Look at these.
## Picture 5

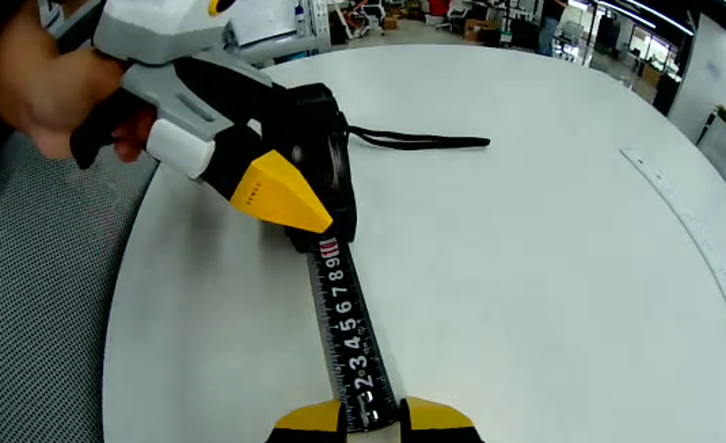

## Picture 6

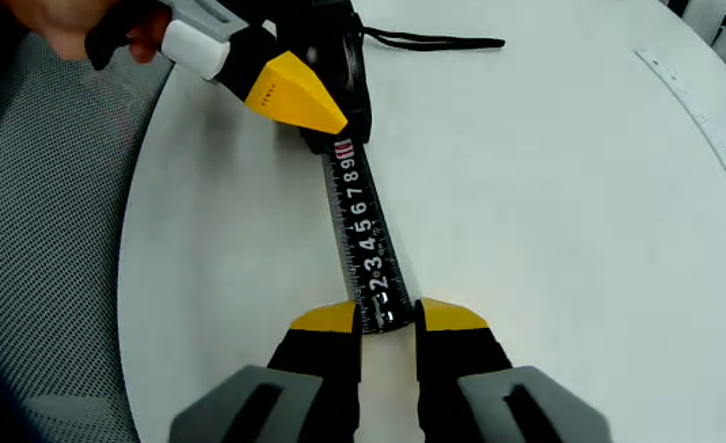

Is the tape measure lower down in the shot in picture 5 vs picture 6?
yes
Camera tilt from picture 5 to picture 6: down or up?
down
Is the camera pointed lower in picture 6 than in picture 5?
yes
